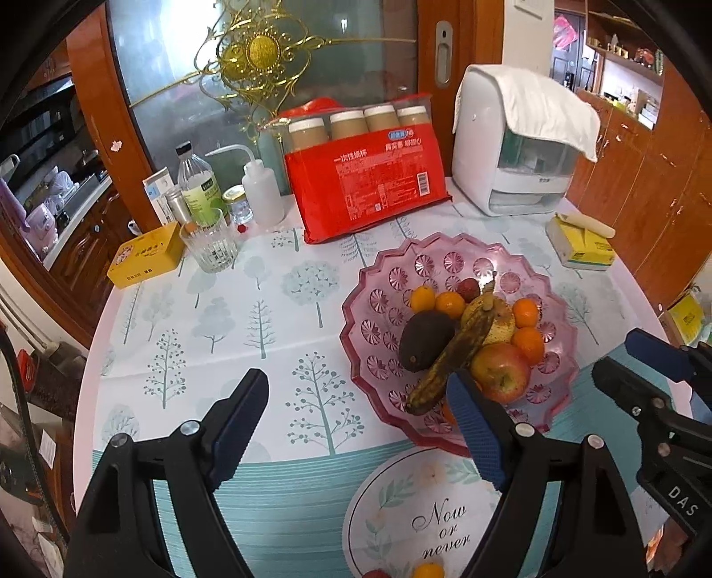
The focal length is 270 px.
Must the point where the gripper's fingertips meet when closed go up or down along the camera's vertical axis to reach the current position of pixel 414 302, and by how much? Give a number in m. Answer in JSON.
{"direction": "up", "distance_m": 0.034}

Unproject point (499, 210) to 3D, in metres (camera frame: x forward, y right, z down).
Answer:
(0.471, 0.291, -0.184)

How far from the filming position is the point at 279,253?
449mm

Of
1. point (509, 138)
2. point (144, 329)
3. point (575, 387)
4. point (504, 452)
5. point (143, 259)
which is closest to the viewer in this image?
point (504, 452)

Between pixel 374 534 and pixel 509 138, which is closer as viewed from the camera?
pixel 374 534

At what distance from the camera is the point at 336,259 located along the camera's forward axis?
43.1 centimetres

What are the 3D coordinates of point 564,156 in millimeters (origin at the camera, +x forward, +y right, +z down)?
(373, 426, -295)

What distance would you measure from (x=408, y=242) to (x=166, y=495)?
0.461m

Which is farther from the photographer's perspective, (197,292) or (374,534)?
(197,292)

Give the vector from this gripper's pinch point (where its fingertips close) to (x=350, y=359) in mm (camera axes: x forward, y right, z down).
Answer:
(125, -3, 20)

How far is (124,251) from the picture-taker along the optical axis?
438mm

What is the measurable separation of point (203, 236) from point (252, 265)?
0.324 feet

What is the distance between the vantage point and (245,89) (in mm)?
381

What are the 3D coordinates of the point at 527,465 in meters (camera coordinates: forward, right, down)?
(0.055, 0.049, 0.046)

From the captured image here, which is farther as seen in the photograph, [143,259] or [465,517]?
[143,259]

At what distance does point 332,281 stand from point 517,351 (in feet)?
0.884

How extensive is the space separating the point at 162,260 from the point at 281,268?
252 mm

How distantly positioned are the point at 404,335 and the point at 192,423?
245 mm

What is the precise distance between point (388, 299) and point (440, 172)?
29.5 cm

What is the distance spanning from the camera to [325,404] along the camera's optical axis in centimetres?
29.6

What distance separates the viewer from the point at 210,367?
32.7 centimetres

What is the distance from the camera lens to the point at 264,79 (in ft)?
1.220

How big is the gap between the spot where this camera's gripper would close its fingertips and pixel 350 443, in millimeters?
181

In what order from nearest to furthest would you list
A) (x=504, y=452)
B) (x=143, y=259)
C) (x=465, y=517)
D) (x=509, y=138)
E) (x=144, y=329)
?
(x=504, y=452)
(x=465, y=517)
(x=509, y=138)
(x=144, y=329)
(x=143, y=259)

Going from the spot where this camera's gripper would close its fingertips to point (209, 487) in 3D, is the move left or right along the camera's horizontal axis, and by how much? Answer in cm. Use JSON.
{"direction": "left", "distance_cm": 3.9}

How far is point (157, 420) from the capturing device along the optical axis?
278 millimetres

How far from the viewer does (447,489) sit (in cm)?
22.7
